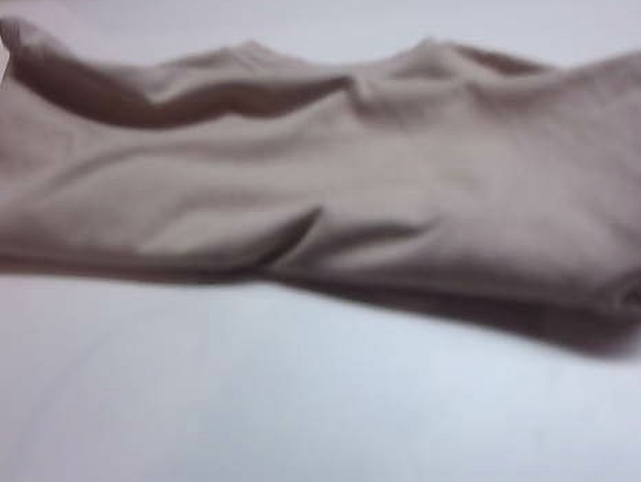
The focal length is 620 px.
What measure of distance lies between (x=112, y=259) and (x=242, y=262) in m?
0.09

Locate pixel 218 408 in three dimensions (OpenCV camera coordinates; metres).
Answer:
(-0.052, 0.086, 0.324)

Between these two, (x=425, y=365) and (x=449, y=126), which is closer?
(x=425, y=365)

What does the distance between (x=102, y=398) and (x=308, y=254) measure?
136mm

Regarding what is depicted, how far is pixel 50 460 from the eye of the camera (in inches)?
13.02

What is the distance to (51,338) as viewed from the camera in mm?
392

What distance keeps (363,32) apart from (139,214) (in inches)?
10.14

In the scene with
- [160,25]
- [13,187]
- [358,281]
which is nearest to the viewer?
[358,281]

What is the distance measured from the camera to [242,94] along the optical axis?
1.526ft

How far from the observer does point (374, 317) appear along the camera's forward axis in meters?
0.34

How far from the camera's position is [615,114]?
341 mm

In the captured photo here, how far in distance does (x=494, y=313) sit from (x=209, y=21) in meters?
0.45

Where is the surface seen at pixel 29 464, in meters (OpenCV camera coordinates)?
(-0.149, 0.115, 0.332)

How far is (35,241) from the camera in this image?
42.7cm

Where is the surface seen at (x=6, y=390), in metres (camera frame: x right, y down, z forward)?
(-0.179, 0.086, 0.372)

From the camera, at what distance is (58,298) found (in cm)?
41.5

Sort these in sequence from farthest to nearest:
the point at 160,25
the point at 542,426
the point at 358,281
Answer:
the point at 160,25
the point at 358,281
the point at 542,426

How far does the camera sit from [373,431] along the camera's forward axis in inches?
11.47

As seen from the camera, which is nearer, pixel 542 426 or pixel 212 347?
pixel 542 426

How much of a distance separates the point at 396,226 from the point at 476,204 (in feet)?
0.15

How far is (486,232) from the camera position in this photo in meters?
0.31

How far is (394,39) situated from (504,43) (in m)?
0.09

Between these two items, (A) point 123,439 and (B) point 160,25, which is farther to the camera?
(B) point 160,25
